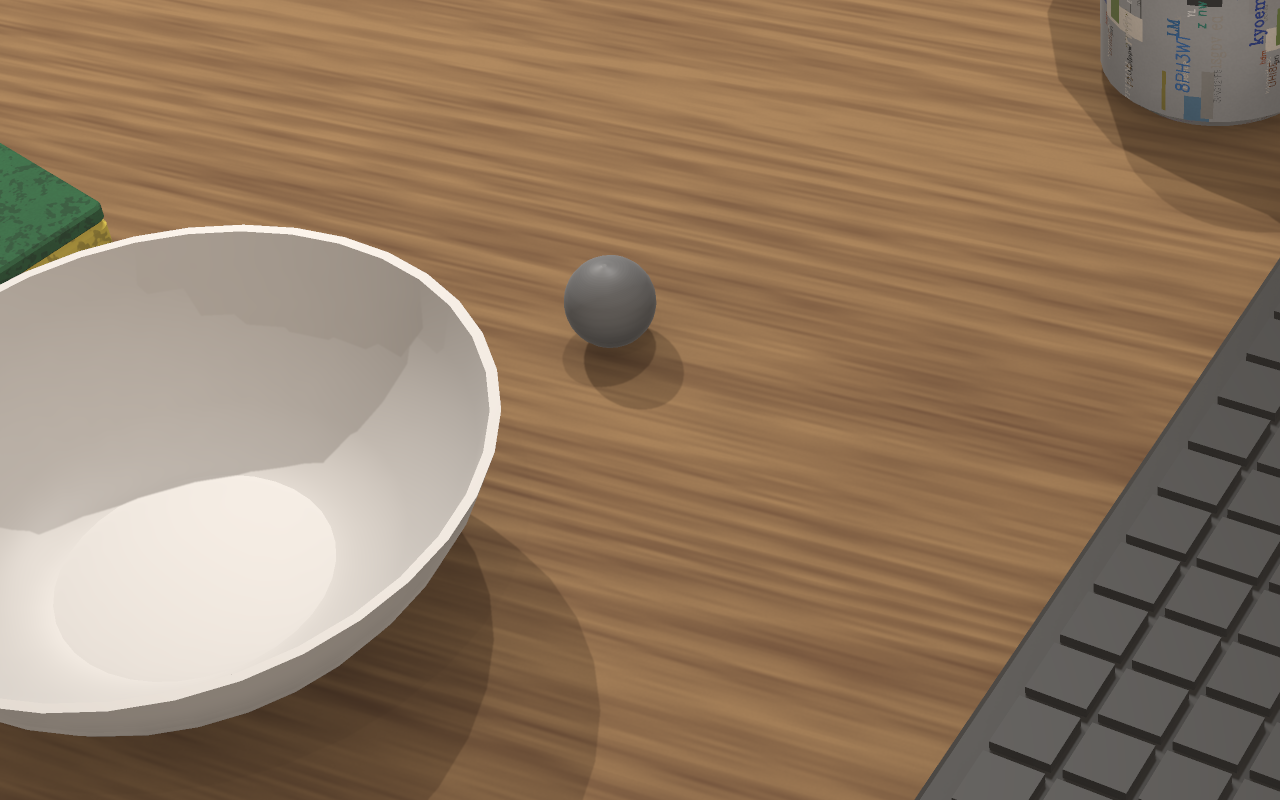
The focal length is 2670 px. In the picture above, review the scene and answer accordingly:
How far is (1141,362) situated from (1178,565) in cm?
9.7

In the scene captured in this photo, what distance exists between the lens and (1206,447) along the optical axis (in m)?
0.69

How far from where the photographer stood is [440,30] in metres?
0.91

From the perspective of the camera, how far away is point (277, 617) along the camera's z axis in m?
0.70

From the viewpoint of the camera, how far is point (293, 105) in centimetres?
88.7

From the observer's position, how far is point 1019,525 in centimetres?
70.3

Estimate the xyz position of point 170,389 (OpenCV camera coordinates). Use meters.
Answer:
(-0.134, -0.003, 0.760)

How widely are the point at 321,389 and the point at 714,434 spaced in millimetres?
111

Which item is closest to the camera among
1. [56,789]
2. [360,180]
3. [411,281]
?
[56,789]

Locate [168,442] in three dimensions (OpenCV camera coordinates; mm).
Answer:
(-134, 12, 757)

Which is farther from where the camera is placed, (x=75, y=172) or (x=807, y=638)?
(x=75, y=172)

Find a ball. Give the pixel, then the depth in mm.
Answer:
(610, 301), 757 mm

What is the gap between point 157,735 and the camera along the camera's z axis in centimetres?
68.4

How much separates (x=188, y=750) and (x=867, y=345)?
0.23 meters

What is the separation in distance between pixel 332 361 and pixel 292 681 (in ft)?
0.44

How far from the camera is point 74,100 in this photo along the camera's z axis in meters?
0.91

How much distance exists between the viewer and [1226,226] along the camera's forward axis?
0.78m

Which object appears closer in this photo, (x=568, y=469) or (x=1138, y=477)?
(x=1138, y=477)
